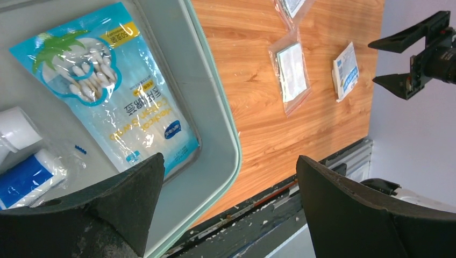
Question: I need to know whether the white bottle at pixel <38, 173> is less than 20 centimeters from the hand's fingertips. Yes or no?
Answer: yes

